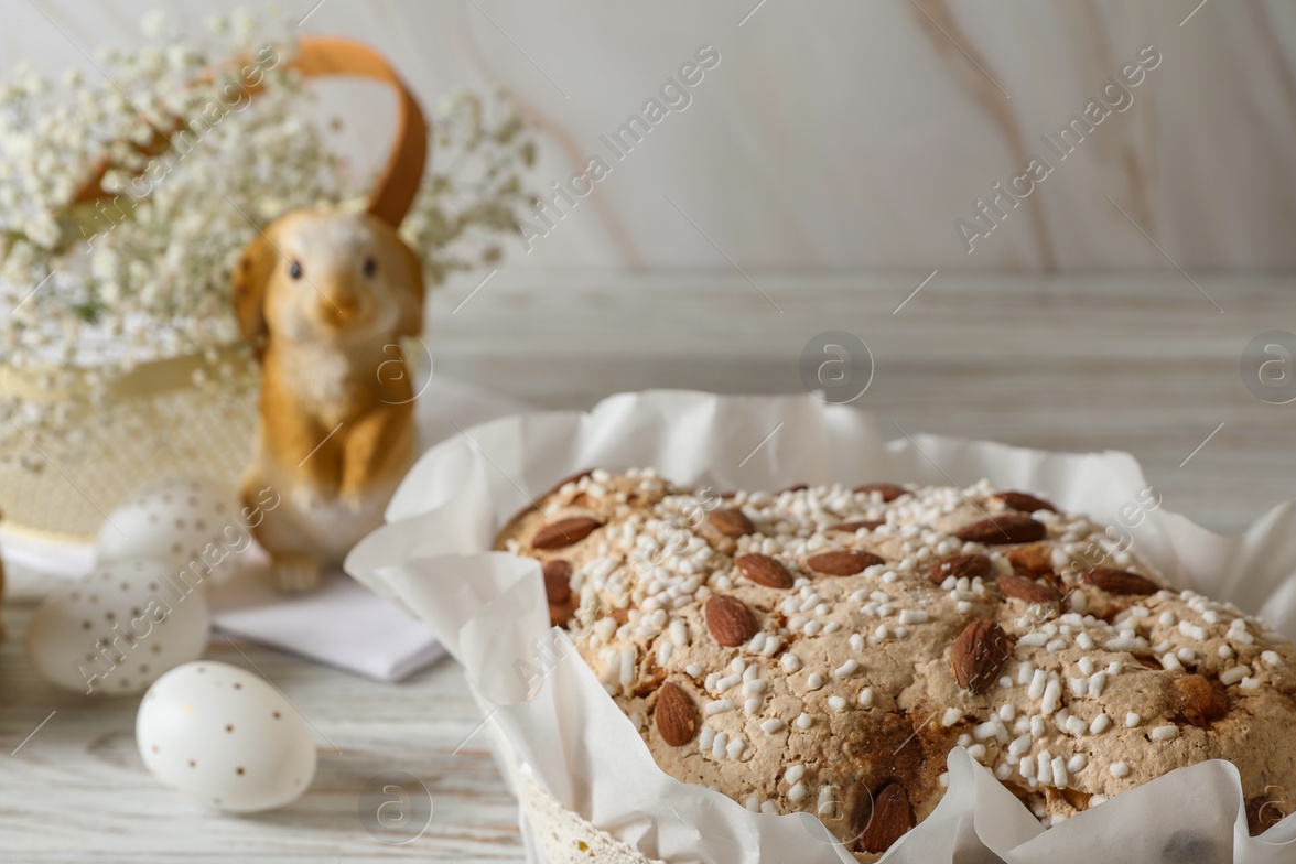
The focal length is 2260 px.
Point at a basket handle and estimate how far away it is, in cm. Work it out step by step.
Pixel: (336, 65)
Edge pixels: (78, 185), (424, 118)
Size in the image = sqrt((424 - 78)**2 + (185 - 118)**2) = 352 px
Actual size ~ 11.3 cm
Distance = focal length * actual size / size in the image = 2260 * 11.3 / 352 = 72.6 cm
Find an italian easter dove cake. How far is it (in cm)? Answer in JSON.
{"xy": [920, 652], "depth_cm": 53.8}
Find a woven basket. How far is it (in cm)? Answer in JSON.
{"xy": [137, 397], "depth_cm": 72.0}
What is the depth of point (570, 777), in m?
0.544
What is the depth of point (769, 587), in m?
0.562
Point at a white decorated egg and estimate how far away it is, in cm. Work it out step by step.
Pixel: (118, 628)
Edge pixels: (25, 651), (206, 607)
Size in the image = sqrt((206 - 25)**2 + (651 - 607)**2) = 186 px
Actual size ~ 5.4 cm
Distance = focal length * actual size / size in the image = 2260 * 5.4 / 186 = 65.6 cm
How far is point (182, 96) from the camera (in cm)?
71.1
